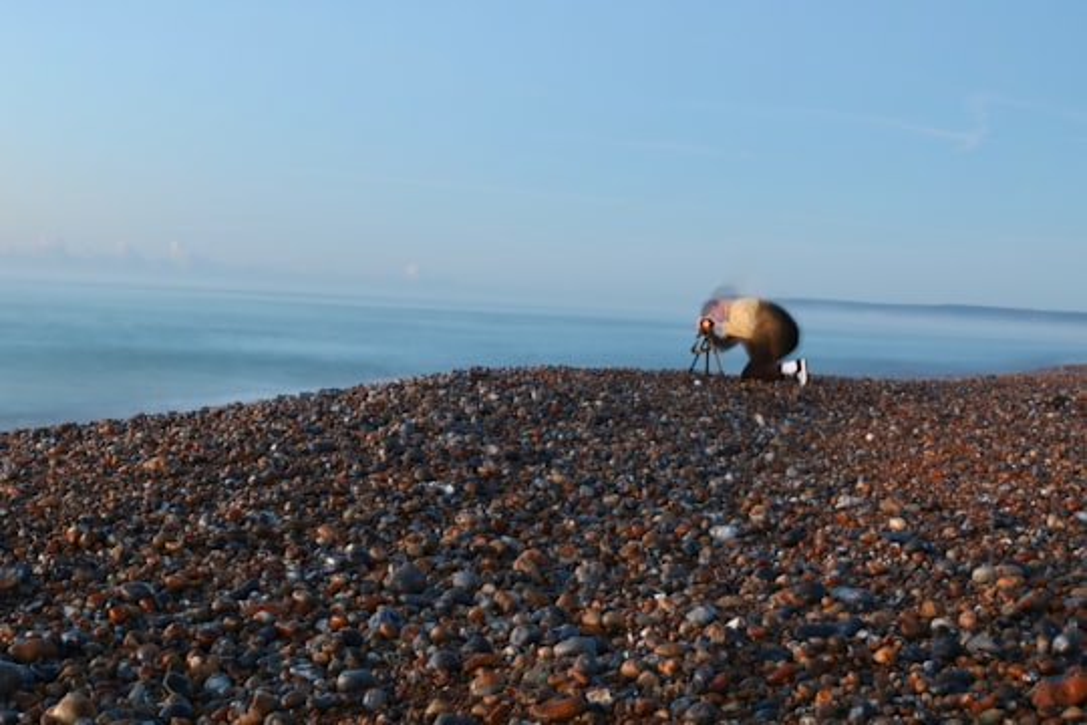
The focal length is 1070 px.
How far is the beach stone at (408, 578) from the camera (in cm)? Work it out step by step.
Opposite edges: (384, 580), (426, 580)
Physical size ≈ 28.9 cm
Size in the image = 426 - 384 = 42 px
Depth = focal length · physical size / size in the image = 1070 · 28.9 / 42 = 736.3 cm
